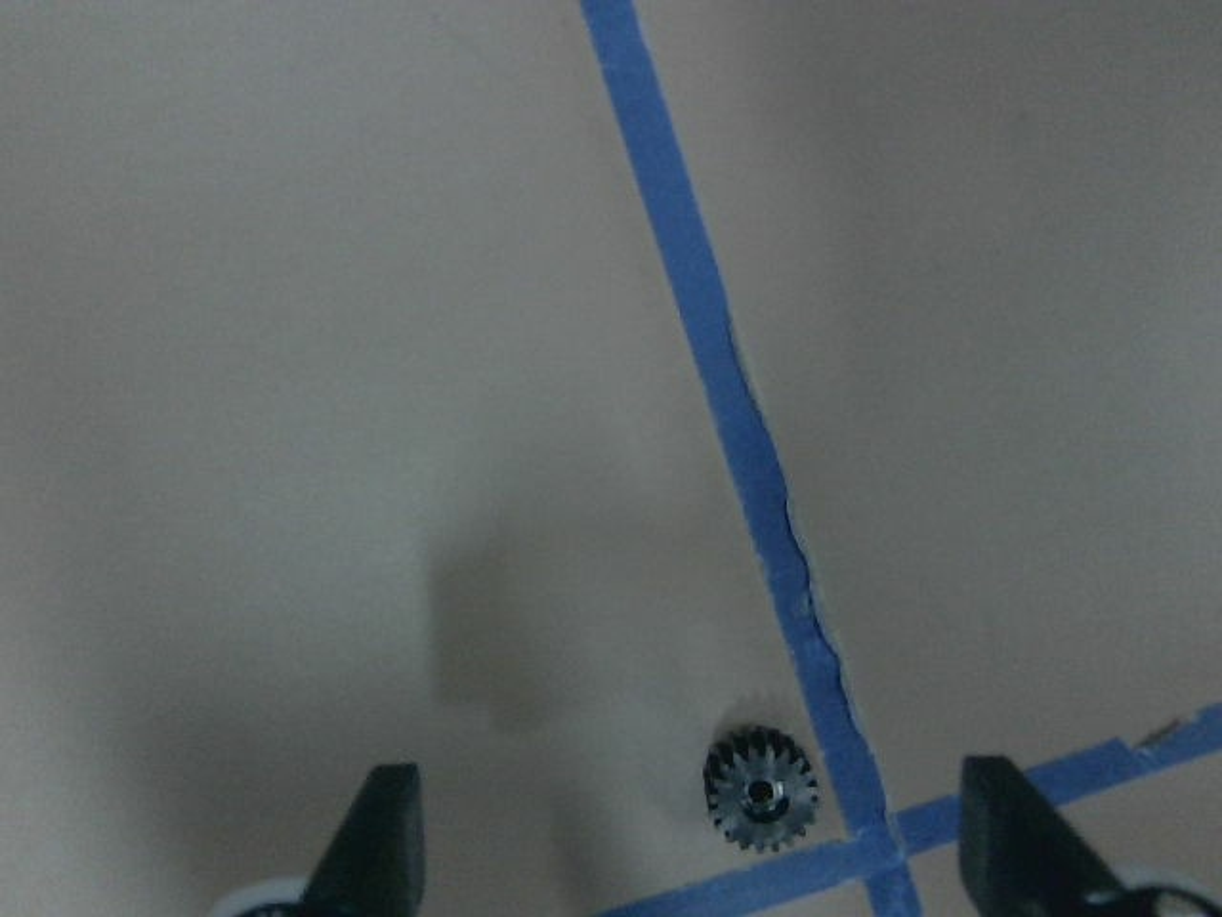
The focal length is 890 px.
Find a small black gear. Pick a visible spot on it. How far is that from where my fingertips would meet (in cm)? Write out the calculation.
Where the fingertips would meet: at (684, 779), depth ≈ 16.0 cm
Small black gear: at (760, 788), depth ≈ 17.9 cm
Ahead = object depth - fingertip depth = 17.9 - 16.0 = 1.9 cm
Right of the fingertips ≈ 1.7 cm
Down from the fingertips ≈ 0.9 cm
Straight-line distance = sqrt(ahead^2 + right^2 + down^2) = sqrt(1.9^2 + 1.7^2 + 0.9^2) = 2.7 cm
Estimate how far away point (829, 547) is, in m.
0.18
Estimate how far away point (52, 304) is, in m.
0.17
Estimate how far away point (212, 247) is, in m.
0.17
